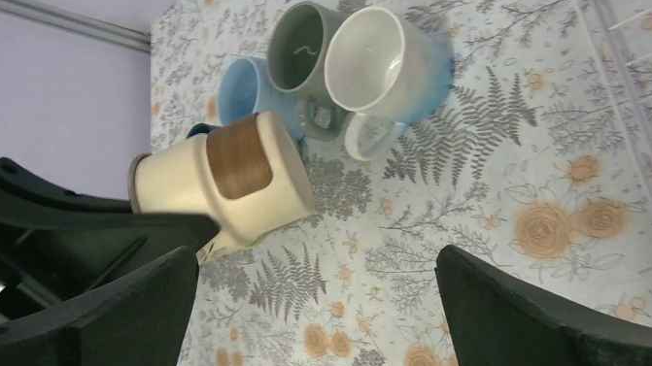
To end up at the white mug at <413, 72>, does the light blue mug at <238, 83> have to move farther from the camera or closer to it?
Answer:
closer
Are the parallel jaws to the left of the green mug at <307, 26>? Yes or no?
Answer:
no
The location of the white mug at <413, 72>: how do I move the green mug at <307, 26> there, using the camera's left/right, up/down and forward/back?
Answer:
88mm to the right, then 78mm down, then 96mm back
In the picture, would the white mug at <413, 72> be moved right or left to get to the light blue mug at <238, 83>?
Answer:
left
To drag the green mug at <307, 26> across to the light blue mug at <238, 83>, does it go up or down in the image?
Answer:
down
